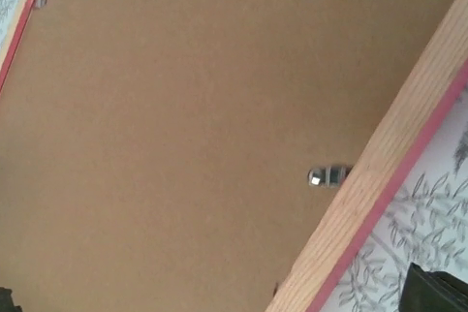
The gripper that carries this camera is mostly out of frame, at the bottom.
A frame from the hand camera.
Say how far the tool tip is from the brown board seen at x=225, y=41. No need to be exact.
That's about 16 centimetres.

